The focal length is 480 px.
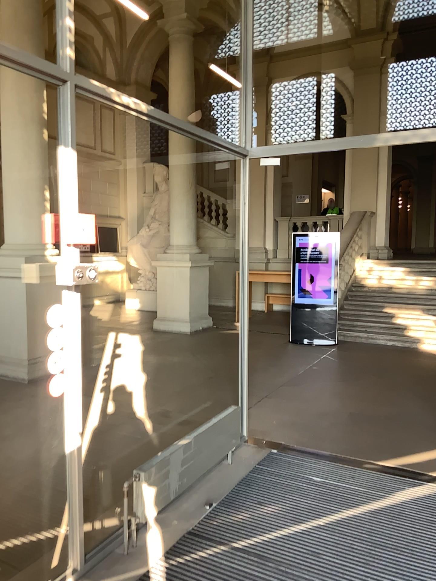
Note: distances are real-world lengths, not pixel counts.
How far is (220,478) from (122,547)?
886mm

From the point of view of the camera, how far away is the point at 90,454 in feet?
11.8

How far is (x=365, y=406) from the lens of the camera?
477 centimetres

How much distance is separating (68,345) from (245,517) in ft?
4.97

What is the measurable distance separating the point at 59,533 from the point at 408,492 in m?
2.13

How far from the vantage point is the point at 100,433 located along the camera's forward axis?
391 centimetres

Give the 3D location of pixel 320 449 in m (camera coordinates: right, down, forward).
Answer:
(0.80, 1.29, 3.76)

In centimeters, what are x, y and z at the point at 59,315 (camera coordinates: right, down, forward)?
(-70, 14, 215)

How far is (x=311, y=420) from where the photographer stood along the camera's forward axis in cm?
440

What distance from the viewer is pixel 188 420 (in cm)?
443

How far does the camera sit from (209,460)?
3.21 m

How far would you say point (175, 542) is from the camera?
2580 mm

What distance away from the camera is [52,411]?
4.50 metres

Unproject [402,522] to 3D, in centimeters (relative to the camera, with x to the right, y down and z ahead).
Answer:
(106, 137, 277)

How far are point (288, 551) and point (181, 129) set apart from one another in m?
2.42

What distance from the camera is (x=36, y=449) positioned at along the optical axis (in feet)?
12.1
